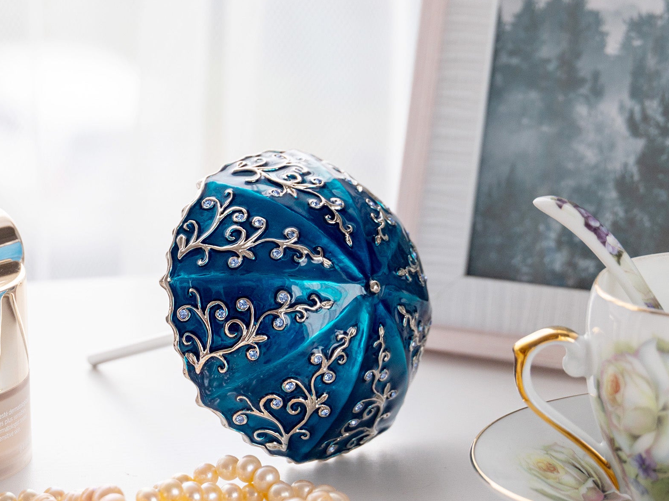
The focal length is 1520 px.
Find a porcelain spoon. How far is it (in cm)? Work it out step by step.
Position in the image: (601, 246)
Endpoints: (549, 195), (661, 309)
Size in pixels = sqrt((661 - 549)**2 + (309 - 195)**2) = 160 px
Physical size ~ 4.8 cm
Distance from the camera = focal length * physical size / size in pixels = 1520 * 4.8 / 160 = 45.6 cm
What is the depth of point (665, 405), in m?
0.429
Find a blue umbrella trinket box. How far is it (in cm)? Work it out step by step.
Position in the image: (297, 306)
Endpoints: (251, 158), (340, 453)
Size in pixels = sqrt((340 - 251)**2 + (453 - 158)**2) = 308 px
Physical size ~ 9.8 cm
Distance from the camera = focal length * physical size / size in pixels = 1520 * 9.8 / 308 = 48.4 cm
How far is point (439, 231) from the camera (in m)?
0.618
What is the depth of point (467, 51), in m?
0.609
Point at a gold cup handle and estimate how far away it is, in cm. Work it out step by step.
Position in the image: (544, 407)
Endpoints: (528, 333), (616, 489)
Size in pixels = sqrt((616 - 528)**2 + (489 - 333)**2) = 179 px
Physical size ~ 5.5 cm
Distance from the camera = focal length * physical size / size in pixels = 1520 * 5.5 / 179 = 46.7 cm
